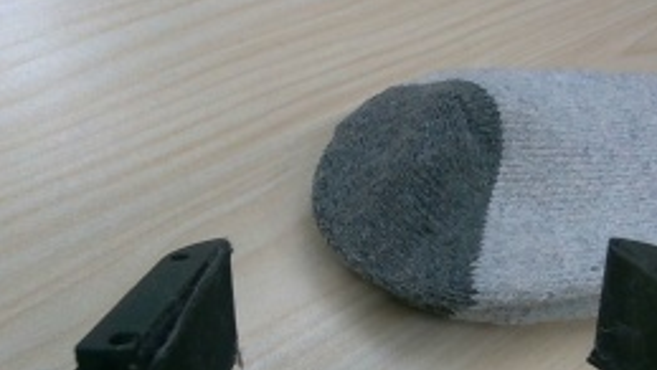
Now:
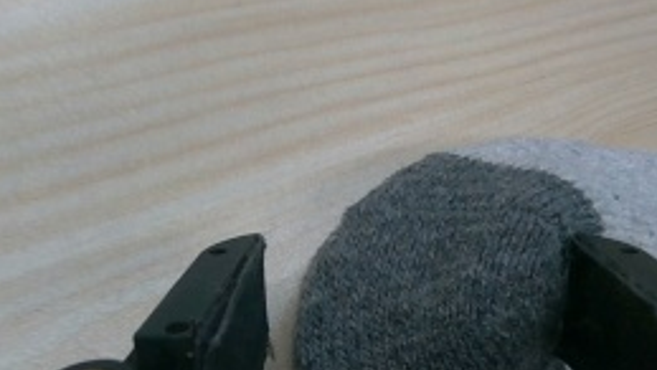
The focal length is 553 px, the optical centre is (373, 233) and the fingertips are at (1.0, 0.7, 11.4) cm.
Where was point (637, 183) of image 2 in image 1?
[533, 83]
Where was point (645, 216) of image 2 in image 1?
[533, 99]
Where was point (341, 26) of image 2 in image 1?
[311, 42]
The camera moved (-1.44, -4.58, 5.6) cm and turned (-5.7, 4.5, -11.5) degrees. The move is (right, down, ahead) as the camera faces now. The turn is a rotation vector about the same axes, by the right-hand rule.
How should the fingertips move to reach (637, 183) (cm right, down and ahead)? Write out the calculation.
Same point in image 1: (533, 83)
Lens distortion: small
Corrected for the turn = (533, 83) rotated by (5.7, -4.5, 11.5) degrees = (523, 58)
Shift in y = 58 - 183 = -125 px
Pixels from centre = 58 - 233 = -175 px
Depth = (focal length * move down - pixels from centre * move ahead) / shift = (553 * (-4.58) - (-175) * 5.6) / (-125) = (-2532.74 - (-980)) / (-125) = -1552.74 / (-125) = 12.4 cm
Right of the camera = (x - centre x) * depth / focal length = (637 - 373) * 12.4 / 553 = 5.9 cm
Down from the camera = (y - centre y) * depth / focal length = (183 - 233) * 12.4 / 553 = -1.1 cm
Offset = (right, down, depth) - fingertips = (5.9, -1.1, 12.4) - (1.0, 0.7, 11.4) = (4.9, -1.8, 1.0) cm
Would closing now pinch that exact spot? no
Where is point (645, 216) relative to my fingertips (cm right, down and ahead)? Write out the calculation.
Same point in image 1: (533, 99)
Lens distortion: small
Corrected for the turn = (533, 99) rotated by (5.7, -4.5, 11.5) degrees = (520, 74)
Shift in y = 74 - 216 = -142 px
Pixels from centre = 74 - 233 = -159 px
Depth = (focal length * move down - pixels from centre * move ahead) / shift = (553 * (-4.58) - (-159) * 5.6) / (-142) = (-2532.74 - (-890.4)) / (-142) = -1642.34 / (-142) = 11.6 cm
Right of the camera = (x - centre x) * depth / focal length = (645 - 373) * 11.6 / 553 = 5.7 cm
Down from the camera = (y - centre y) * depth / focal length = (216 - 233) * 11.6 / 553 = -0.4 cm
Offset = (right, down, depth) - fingertips = (5.7, -0.4, 11.6) - (1.0, 0.7, 11.4) = (4.7, -1.1, 0.2) cm
Would closing now pinch that exact spot? maybe
